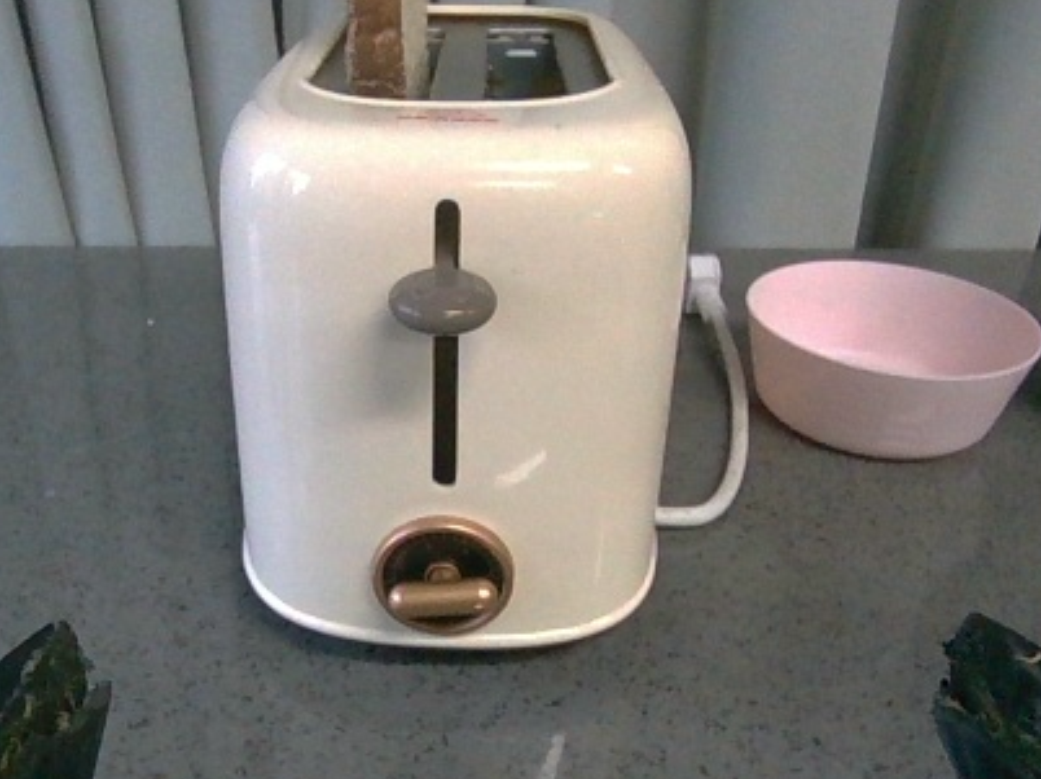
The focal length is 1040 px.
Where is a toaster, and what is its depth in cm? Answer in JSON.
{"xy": [454, 260], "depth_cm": 24.6}
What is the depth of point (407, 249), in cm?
24.7
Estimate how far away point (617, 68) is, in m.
0.307
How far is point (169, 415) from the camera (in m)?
0.454
